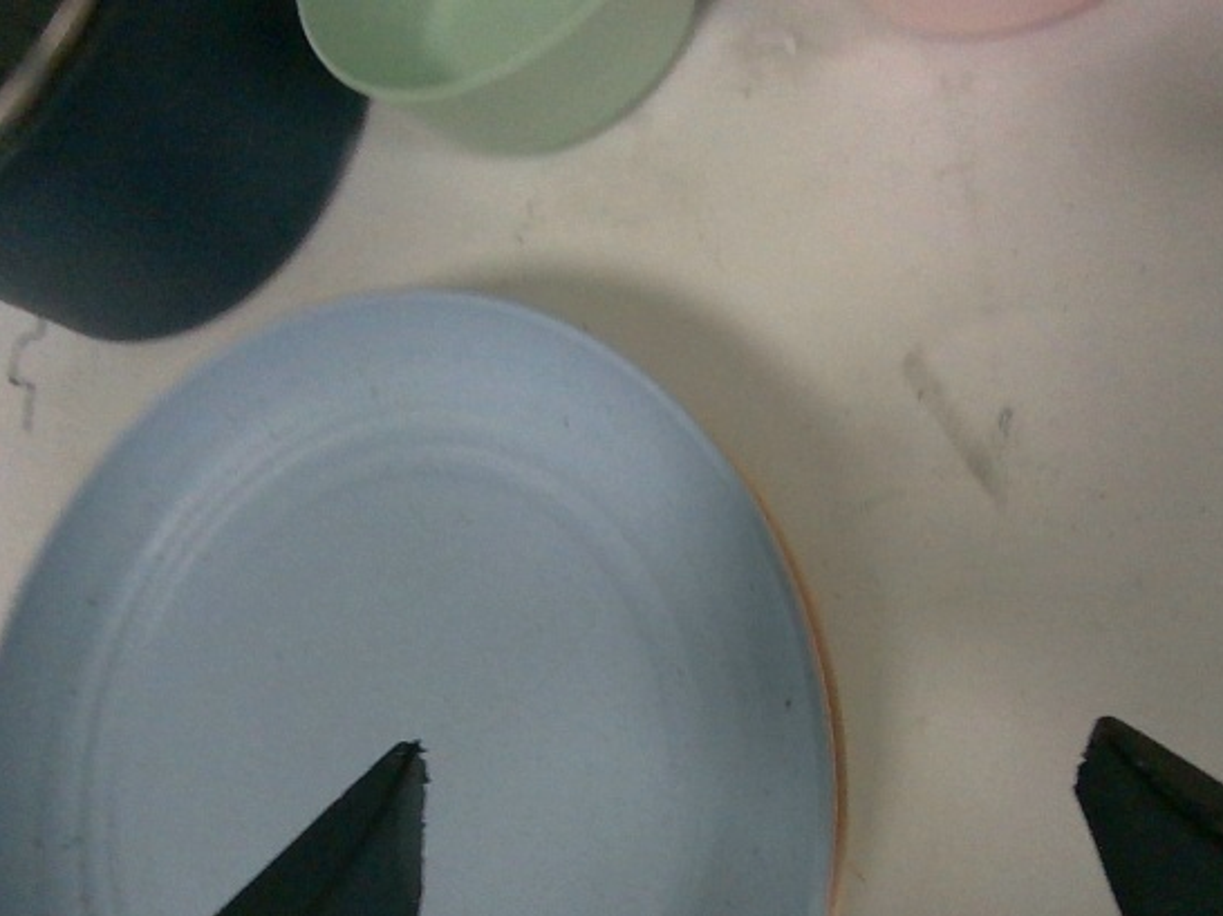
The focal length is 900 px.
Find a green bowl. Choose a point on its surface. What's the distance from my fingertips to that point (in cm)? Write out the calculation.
Where the fingertips would meet: pixel (712, 748), depth ≈ 10.0 cm
Green bowl: pixel (518, 77), depth ≈ 21.9 cm
Forward = object depth − fingertip depth = 21.9 − 10.0 = 11.9 cm
Right of the fingertips ≈ -3.8 cm
Down from the fingertips ≈ -13.9 cm
Distance = √(forward² + right² + down²) = √(11.9² + (-3.8)² + (-13.9)²) = 18.7 cm
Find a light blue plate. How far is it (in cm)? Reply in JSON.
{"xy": [424, 520], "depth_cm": 23.5}
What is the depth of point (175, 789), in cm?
24.3
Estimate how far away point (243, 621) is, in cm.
24.9
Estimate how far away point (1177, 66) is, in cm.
20.1
